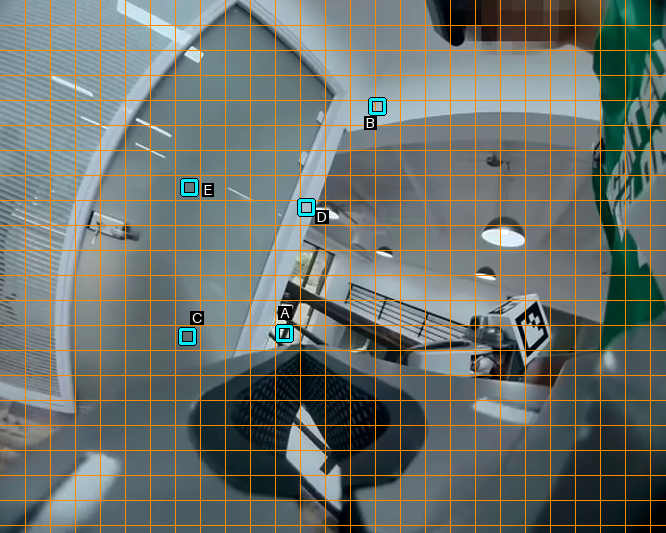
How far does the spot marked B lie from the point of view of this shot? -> It's 113.8 cm away.
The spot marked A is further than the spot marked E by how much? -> Around 562.7 cm deeper.
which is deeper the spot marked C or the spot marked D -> The spot marked D, by depth.
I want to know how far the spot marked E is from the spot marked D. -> They're about 64.0 cm apart.
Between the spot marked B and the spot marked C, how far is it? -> ~187.3 cm
